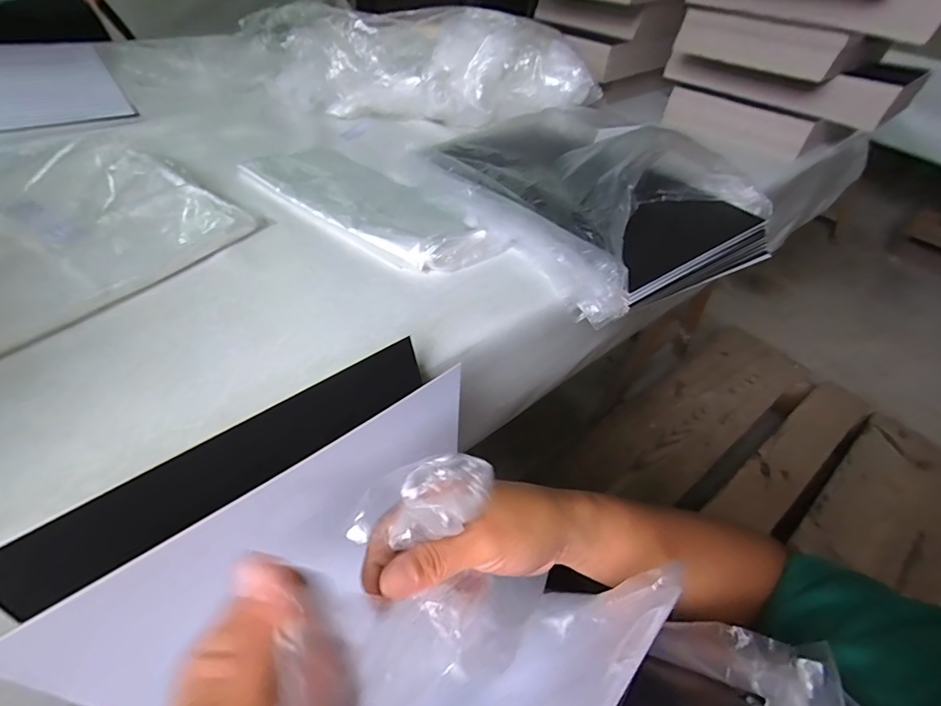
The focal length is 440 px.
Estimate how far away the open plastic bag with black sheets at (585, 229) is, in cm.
53.0
